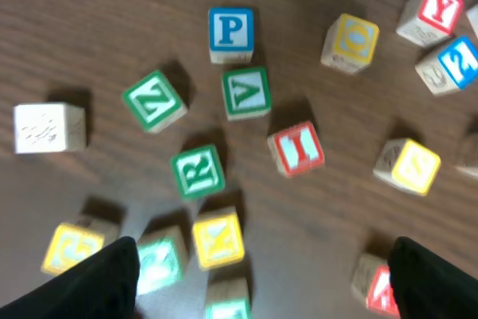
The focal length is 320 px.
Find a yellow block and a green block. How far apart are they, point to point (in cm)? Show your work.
Yellow block: at (418, 163), depth ≈ 22.7 cm
Green block: at (245, 82), depth ≈ 21.3 cm
Gap across the image ≈ 13.6 cm
Depth gap = 22.7 - 21.3 = 1.4 cm
Total distance = √(gap across the image² + depth gap²) = √(13.6² + 1.4²) = 13.7 cm
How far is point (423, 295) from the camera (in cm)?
7.3
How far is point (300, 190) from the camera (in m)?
0.247
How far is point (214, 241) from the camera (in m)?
0.209
